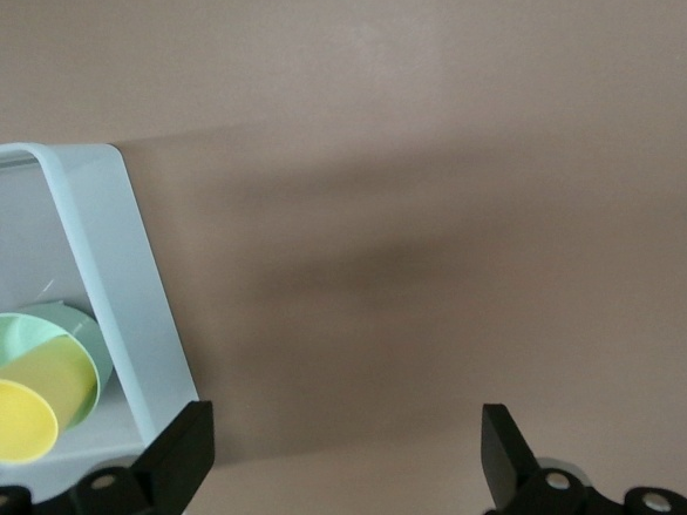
[request] Find the left/right offset of the mint bowl near 65,333 relative to the tips of the gripper. Give it in inches.
[reply] left by 10.4 inches
[request] What's the depth of the mint bowl near 65,333 in this frame? Give it in inches.
[reply] about 15.5 inches
